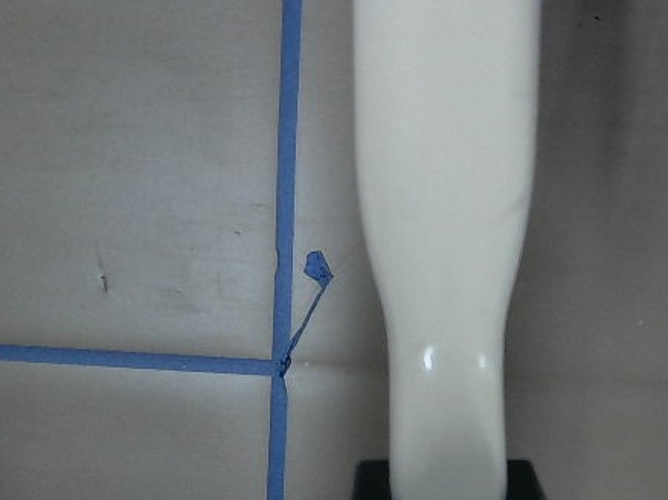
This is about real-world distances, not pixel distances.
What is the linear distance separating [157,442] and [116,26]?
238mm

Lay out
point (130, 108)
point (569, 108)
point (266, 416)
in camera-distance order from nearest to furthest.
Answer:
point (569, 108) < point (130, 108) < point (266, 416)

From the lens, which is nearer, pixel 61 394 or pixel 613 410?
pixel 613 410

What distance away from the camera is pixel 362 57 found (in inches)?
5.79

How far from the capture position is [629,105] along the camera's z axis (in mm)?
368

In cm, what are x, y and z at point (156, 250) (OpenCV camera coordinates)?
(-10.0, 0.0, 40.9)

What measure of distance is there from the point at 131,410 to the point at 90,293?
0.074m

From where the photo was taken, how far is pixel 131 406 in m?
0.428

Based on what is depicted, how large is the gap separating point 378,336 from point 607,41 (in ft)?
0.668

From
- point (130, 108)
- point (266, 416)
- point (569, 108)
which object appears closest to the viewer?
point (569, 108)

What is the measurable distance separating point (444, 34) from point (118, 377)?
1.127ft

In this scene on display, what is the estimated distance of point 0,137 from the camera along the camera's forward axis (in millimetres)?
406

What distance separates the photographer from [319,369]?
413 mm

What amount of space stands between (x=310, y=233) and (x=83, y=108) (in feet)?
0.460

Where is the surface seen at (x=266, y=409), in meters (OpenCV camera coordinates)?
(-0.039, 0.094, 0.421)

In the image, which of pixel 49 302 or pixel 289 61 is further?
pixel 49 302

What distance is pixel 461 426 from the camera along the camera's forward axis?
0.140 m

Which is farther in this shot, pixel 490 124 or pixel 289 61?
pixel 289 61

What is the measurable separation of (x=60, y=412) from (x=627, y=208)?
0.348m

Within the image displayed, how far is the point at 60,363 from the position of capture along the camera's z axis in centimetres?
42.8

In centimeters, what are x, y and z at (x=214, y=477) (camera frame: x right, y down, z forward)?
(-7.1, 13.7, 43.2)

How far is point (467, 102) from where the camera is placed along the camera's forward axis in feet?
0.458

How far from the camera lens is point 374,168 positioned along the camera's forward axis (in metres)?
0.146
